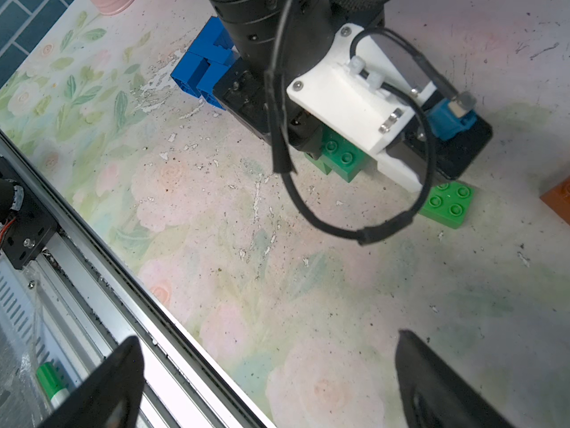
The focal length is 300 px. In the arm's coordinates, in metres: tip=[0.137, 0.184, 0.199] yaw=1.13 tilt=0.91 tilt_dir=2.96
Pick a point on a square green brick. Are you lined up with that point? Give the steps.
Square green brick: at (445, 207)
Where the gripper would land if lowered straight down: (330, 324)
Error right in the picture ~ 0.103 m
Error up in the picture ~ 0.084 m
Picture right, in the arm's axes = (cos(yaw), sin(yaw)) = (cos(1.13), sin(1.13)) = (0.427, 0.904)
Picture up, in the arm's axes = (-sin(yaw), cos(yaw)) = (-0.904, 0.427)
Move = error right * picture right + error up * picture up = 0.103 * (0.427, 0.904) + 0.084 * (-0.904, 0.427) = (-0.032, 0.129) m
Goal = tip + move = (0.137, 0.184) + (-0.032, 0.129) = (0.105, 0.313) m
Length of the move = sqrt((-0.032)**2 + 0.129**2) = 0.133 m
Lined up (within 0.02 m)? 0.133 >= 0.02, so no
